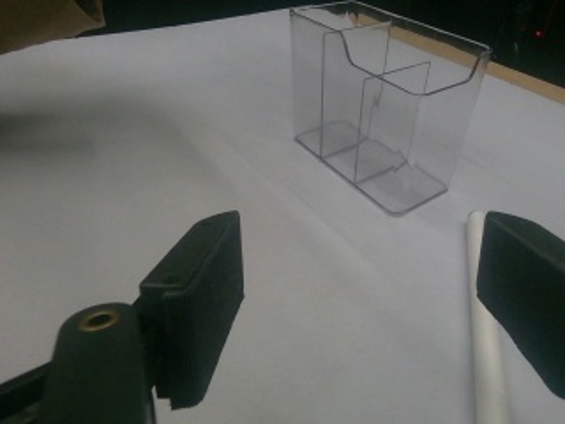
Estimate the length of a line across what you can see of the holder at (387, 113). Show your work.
Actual size ~ 13.0 cm
Edge pixels: (293, 81), (464, 138)
Size in the image = sqrt((464 - 293)**2 + (138 - 81)**2) = 180 px
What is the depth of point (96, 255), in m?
0.222
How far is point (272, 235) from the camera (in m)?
0.241
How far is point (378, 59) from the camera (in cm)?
28.3
